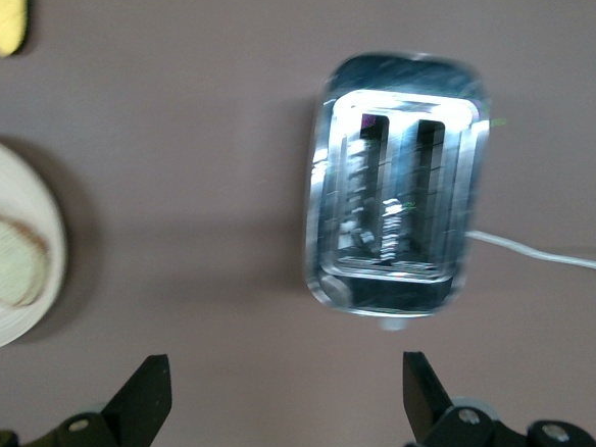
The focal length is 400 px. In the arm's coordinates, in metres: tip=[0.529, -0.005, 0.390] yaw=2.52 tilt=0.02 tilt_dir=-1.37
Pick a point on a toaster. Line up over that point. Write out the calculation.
Toaster: at (398, 185)
Going straight down, the gripper lands at: (303, 255)
Error right in the image ≈ 0.089 m
Error up in the image ≈ 0.066 m
Image right, in the arm's axes = (cos(yaw), sin(yaw)) = (cos(2.52), sin(2.52)) = (-0.813, 0.582)
Image up, in the arm's axes = (-sin(yaw), cos(yaw)) = (-0.582, -0.813)
Move = error right × image right + error up × image up = 0.089 × (-0.813, 0.582) + 0.066 × (-0.582, -0.813) = (-0.111, -0.002) m
Goal = tip + move = (0.529, -0.005) + (-0.111, -0.002) = (0.418, -0.007) m
Distance to move = √((-0.111)² + (-0.002)²) = 0.111 m
Already lined up (within 0.02 m)? 0.111 ≥ 0.02, so no
